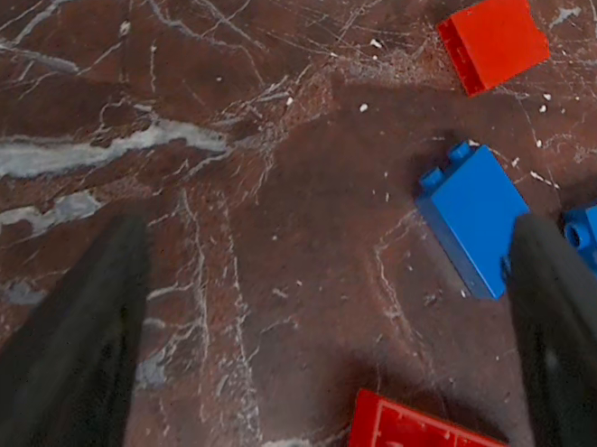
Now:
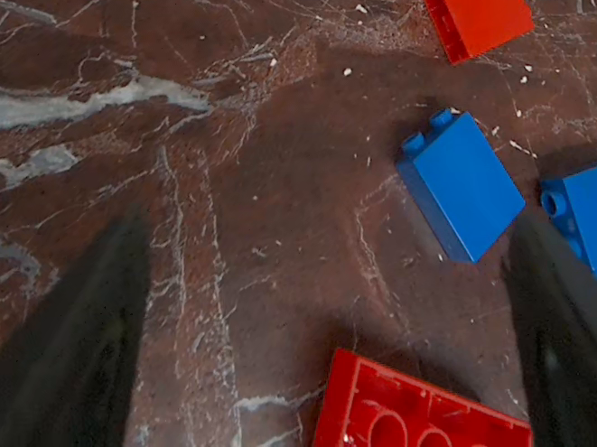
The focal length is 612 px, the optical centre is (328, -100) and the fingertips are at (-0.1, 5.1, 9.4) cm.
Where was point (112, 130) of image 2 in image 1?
[133, 174]
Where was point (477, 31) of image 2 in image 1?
[492, 62]
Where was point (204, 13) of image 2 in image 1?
[220, 55]
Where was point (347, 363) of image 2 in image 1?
[369, 404]
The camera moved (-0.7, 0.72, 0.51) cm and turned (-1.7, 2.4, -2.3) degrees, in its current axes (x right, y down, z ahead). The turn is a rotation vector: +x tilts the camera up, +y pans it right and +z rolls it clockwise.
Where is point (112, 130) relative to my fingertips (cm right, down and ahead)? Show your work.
Same point in image 1: (133, 174)
Lens distortion: small, but non-square pixels can throw off triangulation
Depth by eye ≈ 20.6 cm
Right of the camera ≈ -7.3 cm
Down from the camera ≈ 7.2 cm
Offset = (right, down, depth) - fingertips = (-7.3, 7.2, 20.6) - (-0.1, 5.1, 9.4) = (-7.2, 2.1, 11.2) cm
Is that point where the fingertips would close? no
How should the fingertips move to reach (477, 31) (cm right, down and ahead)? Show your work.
Same point in image 1: (492, 62)
Lens distortion: small
Without the rotation = (492, 62) rotated by (1.7, -2.4, 2.3) degrees = (458, 47)
Shift in x = 458 - 477 = -19 px
Pixels from centre = 458 - 328 = 130 px
Depth = (focal length · move right - pixels from centre · move ahead) / shift = (612 · (-0.7) - 130 · 0.51) / (-19) = (-428.4 - 66.3) / (-19) = -494.7 / (-19) = 26.0 cm
Right of the camera ≈ 6.3 cm
Down from the camera ≈ 5.2 cm
Offset = (right, down, depth) - fingertips = (6.3, 5.2, 26.0) - (-0.1, 5.1, 9.4) = (6.4, 0.1, 16.6) cm
Is that point where the fingertips would close? no
